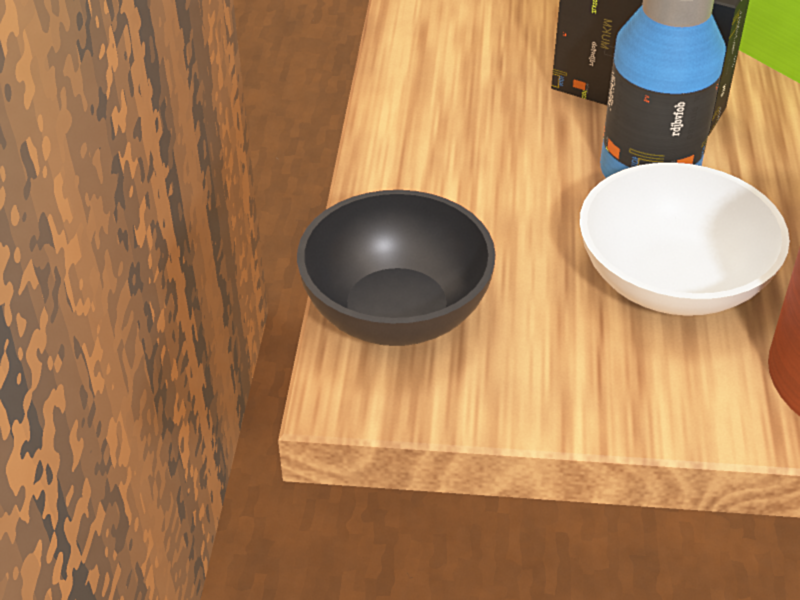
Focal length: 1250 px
[request] how far the spot at pixel x=428, y=269 from the bowl located at x=683, y=237
[reply] 11.8 cm
[request] Need depth of the spot at pixel x=473, y=484 from the camera.
[reply] 49.7 cm
[request] The bowl located at x=683, y=237 is how far from the camera?
[reply] 56.4 cm
[request] I'm checking: the spot at pixel x=626, y=15 further than 40 cm from the camera? Yes or no?
[reply] yes
[request] the camera and the spot at pixel x=428, y=269 less than 24 cm apart? Yes or no?
[reply] no
[request] Which one's nearer, the spot at pixel x=393, y=202 or the spot at pixel x=275, y=526?
[reply] the spot at pixel x=393, y=202
[request] Is the spot at pixel x=6, y=352 less than 50 cm out from the lens? Yes or no?
[reply] no
[request] What's the depth of the spot at pixel x=282, y=226 in this frame?
[reply] 157.7 cm
